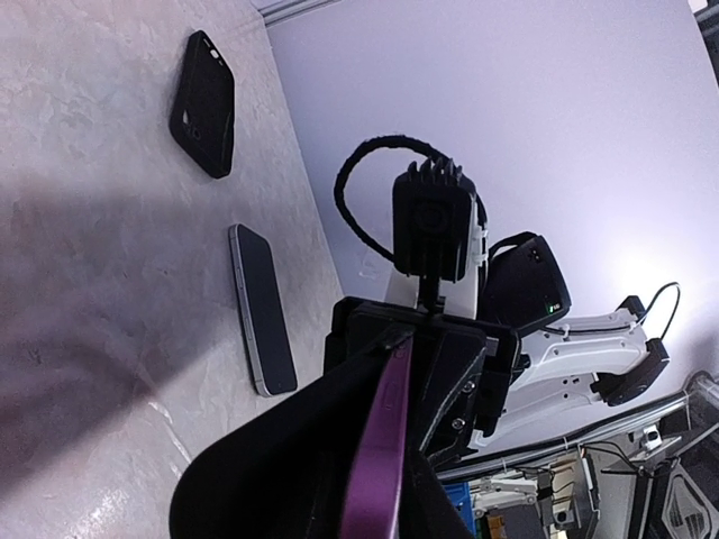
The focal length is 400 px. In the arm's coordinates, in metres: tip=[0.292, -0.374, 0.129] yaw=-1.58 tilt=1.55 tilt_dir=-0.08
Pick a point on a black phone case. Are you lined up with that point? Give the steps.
Black phone case: pixel (203, 107)
Spot straight below the gripper: (73, 482)
Offset right in the image ≈ -0.099 m, ignoring height (the point only appears right of the landing spot because of the viewpoint)
Offset up in the image ≈ 0.280 m
Image right, in the arm's axes = (cos(yaw), sin(yaw)) = (cos(-1.58), sin(-1.58)) = (-0.009, -1.000)
Image up, in the arm's axes = (-sin(yaw), cos(yaw)) = (1.000, -0.009)
Move = offset right * image right + offset up * image up = -0.099 * (-0.009, -1.000) + 0.280 * (1.000, -0.009) = (0.281, 0.096) m
Goal = tip + move = (0.292, -0.374) + (0.281, 0.096) = (0.573, -0.278) m
Distance to move = sqrt(0.281^2 + 0.096^2) = 0.297 m
Lined up (within 0.02 m)? 0.297 >= 0.02, so no
